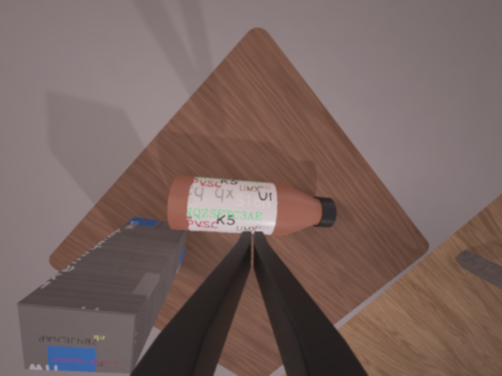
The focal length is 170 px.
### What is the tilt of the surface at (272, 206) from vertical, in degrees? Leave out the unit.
65

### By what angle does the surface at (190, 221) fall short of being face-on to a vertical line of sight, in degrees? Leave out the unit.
17

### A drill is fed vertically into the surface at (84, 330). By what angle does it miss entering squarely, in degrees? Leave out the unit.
0

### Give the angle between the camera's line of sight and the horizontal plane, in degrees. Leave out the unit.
75

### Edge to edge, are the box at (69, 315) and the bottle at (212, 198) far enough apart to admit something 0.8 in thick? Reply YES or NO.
NO

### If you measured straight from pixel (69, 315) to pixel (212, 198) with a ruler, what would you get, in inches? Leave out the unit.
3.8

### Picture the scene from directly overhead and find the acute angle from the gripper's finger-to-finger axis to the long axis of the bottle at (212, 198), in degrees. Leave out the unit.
5

